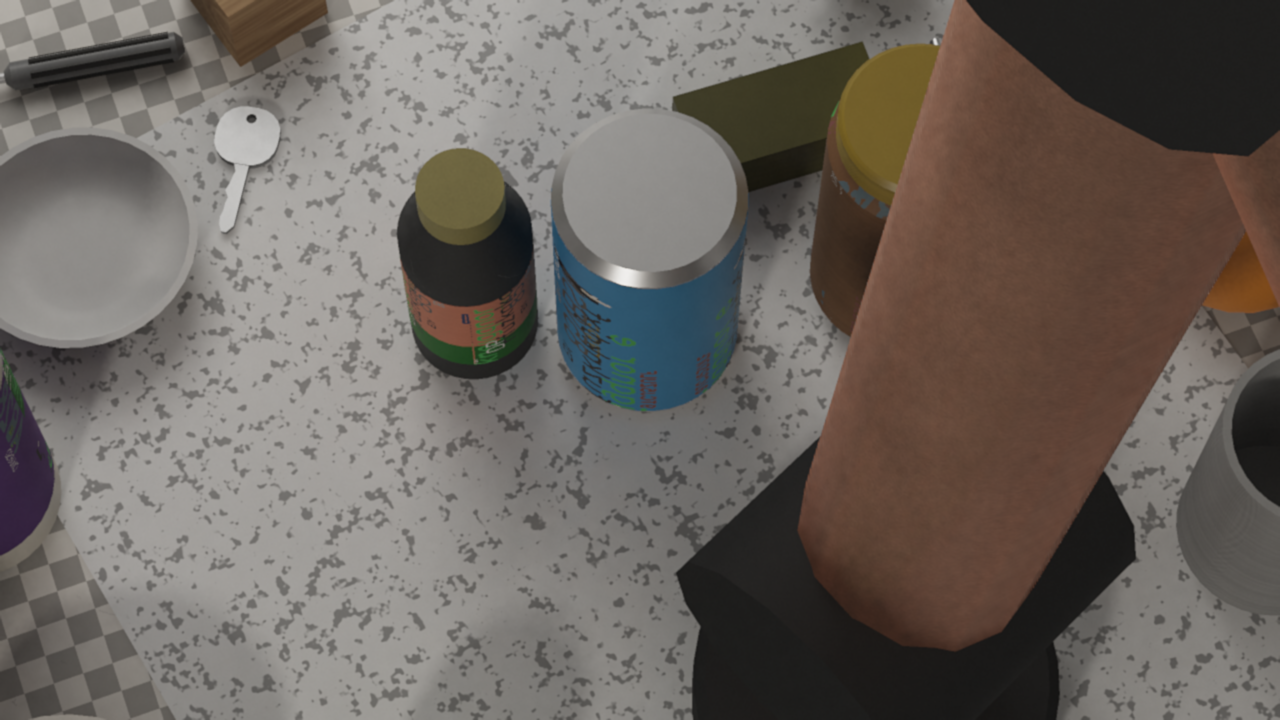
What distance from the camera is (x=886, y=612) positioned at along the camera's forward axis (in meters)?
0.89

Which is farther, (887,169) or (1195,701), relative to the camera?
(1195,701)

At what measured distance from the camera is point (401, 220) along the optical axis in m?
1.08

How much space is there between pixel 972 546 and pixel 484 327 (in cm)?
32.9

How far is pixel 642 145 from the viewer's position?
3.455 feet

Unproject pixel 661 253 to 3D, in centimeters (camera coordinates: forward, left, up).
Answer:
(103.8, -0.7, 3.5)

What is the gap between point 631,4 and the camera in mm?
1211

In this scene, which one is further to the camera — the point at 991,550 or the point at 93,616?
the point at 93,616

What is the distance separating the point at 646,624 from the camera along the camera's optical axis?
44.01 inches

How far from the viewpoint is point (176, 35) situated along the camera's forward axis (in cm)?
119.4

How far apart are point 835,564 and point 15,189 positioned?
419 millimetres

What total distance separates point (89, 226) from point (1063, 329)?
58.7 centimetres

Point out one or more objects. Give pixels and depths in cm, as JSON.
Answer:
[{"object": "screwdriver", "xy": [93, 61], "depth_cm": 118.8}, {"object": "can", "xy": [648, 257], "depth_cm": 103.8}]

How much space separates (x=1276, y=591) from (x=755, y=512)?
24.3 cm

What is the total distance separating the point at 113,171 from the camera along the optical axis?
117.4cm

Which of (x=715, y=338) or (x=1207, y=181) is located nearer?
(x=1207, y=181)

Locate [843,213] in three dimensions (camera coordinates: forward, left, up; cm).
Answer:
(107.1, -6.9, 5.0)

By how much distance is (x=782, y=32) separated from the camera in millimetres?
1207
